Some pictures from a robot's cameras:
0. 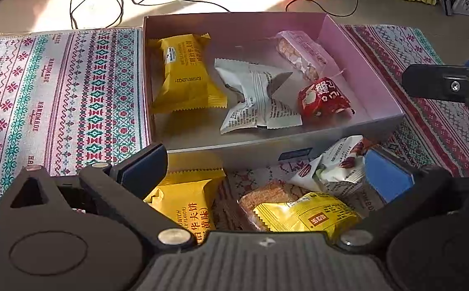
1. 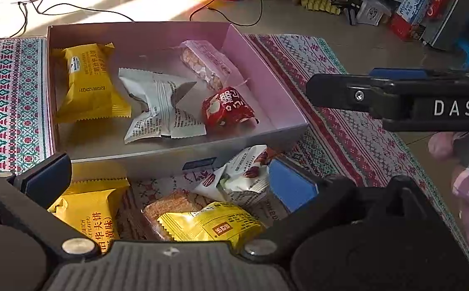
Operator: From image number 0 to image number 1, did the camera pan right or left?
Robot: right
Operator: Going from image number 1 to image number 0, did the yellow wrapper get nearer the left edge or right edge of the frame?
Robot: right edge
